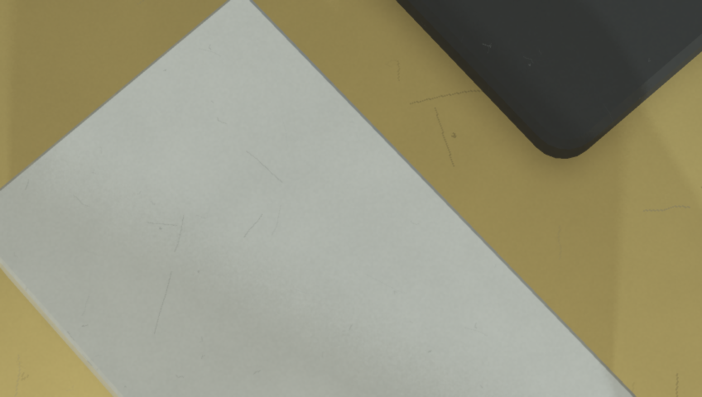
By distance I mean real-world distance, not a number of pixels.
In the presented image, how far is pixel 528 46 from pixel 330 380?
0.380 feet

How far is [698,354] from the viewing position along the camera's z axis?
436 millimetres

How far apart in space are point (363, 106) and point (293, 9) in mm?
33

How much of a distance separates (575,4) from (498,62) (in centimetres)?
2.6

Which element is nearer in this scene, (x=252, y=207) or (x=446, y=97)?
(x=252, y=207)

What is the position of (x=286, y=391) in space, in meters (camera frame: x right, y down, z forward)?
(-0.014, 0.042, 0.378)

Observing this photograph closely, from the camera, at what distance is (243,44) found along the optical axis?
15.81 inches

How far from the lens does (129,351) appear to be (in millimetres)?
381

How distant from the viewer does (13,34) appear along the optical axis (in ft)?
1.511

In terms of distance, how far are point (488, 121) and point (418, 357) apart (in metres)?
0.094

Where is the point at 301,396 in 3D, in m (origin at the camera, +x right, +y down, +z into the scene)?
(-0.011, 0.043, 0.378)

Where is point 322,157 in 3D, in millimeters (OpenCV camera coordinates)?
(-7, -9, 394)

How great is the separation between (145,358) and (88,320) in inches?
0.61

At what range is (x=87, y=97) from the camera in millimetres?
455

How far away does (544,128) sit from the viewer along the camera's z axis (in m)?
0.440

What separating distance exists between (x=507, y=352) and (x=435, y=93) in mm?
98

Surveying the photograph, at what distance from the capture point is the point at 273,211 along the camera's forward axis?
1.279ft

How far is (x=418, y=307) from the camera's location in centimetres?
38.4

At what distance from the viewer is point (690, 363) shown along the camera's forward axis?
43.5 cm

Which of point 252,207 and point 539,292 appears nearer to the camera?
point 252,207

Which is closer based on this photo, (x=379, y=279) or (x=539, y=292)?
(x=379, y=279)
